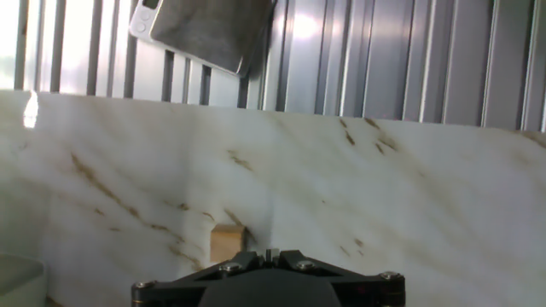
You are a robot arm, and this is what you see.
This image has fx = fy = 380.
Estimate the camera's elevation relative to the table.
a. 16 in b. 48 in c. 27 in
a.

